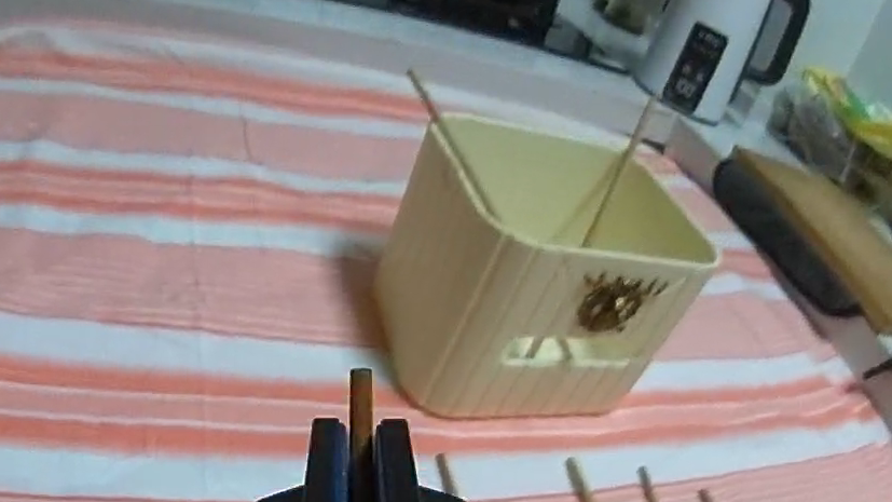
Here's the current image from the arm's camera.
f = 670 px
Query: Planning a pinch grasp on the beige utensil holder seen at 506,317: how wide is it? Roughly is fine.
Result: ~18 centimeters
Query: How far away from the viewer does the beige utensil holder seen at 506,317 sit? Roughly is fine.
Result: ~32 centimeters
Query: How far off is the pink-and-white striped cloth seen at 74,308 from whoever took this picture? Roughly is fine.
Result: ~35 centimeters
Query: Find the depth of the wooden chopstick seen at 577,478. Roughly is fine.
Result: ~35 centimeters
